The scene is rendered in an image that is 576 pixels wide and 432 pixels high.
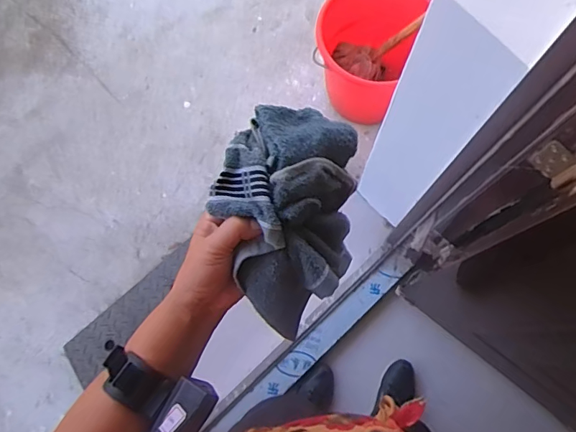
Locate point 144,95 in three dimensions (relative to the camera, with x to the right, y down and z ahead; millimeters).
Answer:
(-506, -425, 1641)

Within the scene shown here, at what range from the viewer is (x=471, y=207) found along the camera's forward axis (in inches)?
32.23

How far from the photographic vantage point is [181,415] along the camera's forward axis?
0.377 metres

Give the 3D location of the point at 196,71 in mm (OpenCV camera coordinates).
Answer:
(-327, -516, 1665)

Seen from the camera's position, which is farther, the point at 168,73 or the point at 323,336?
the point at 168,73

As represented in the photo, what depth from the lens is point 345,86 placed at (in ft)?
4.850

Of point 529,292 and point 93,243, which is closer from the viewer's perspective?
point 529,292

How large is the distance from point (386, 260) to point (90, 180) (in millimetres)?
995

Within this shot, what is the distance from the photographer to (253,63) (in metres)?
1.689

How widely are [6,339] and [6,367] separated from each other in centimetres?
7.8

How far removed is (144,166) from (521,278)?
3.971 ft

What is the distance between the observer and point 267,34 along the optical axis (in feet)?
5.647

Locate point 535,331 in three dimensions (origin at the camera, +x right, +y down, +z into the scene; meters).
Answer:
(0.659, 0.307, 1.244)

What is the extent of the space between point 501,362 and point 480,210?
0.681m

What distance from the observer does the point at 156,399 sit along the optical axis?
39.0 cm

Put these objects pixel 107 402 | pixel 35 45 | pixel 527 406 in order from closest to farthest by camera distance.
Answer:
pixel 107 402, pixel 527 406, pixel 35 45

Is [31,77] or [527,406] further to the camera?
[31,77]

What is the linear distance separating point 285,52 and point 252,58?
0.122m

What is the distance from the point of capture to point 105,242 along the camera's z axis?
1.517 m

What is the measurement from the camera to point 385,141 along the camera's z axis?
3.469 ft

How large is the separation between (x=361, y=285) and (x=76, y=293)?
2.866 feet

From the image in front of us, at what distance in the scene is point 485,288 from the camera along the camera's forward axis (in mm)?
1305

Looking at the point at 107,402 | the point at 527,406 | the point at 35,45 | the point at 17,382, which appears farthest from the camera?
the point at 35,45
